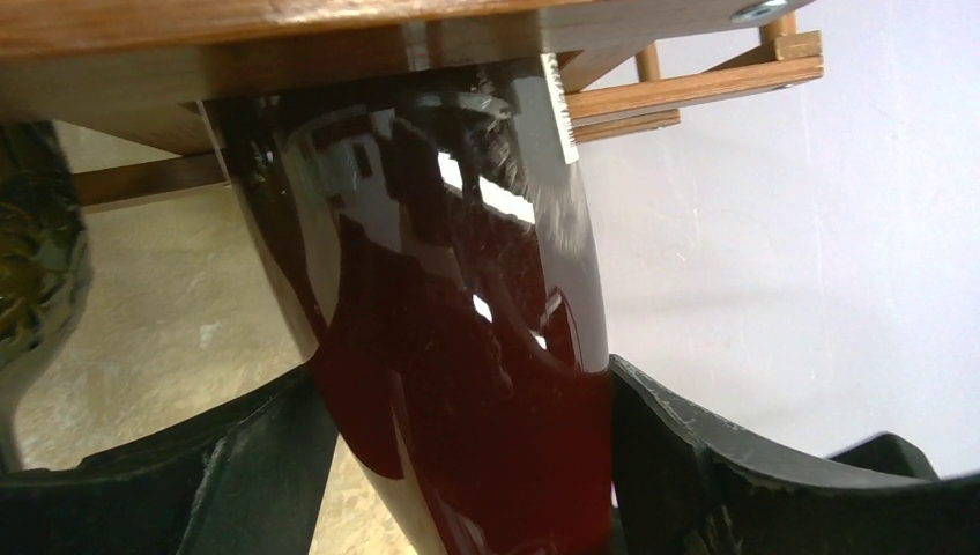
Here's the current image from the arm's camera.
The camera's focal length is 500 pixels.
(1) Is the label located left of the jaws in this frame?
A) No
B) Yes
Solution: A) No
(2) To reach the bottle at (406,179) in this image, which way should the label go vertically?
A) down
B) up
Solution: A) down
